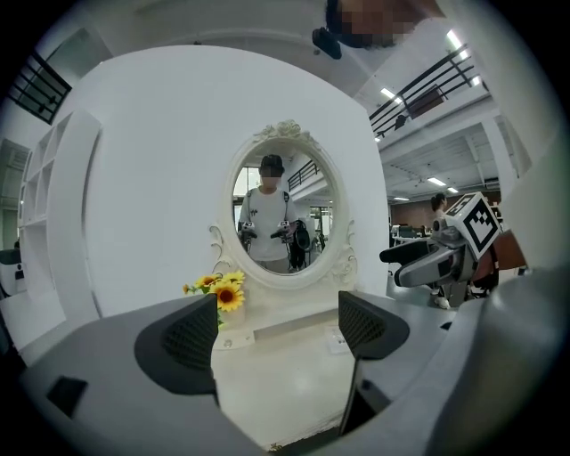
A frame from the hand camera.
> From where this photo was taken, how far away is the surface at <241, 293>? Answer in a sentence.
It's about 0.341m away.
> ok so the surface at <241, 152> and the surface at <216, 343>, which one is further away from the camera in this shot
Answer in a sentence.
I think the surface at <241, 152>.
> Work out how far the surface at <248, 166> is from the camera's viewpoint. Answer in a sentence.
It's about 0.484m away.
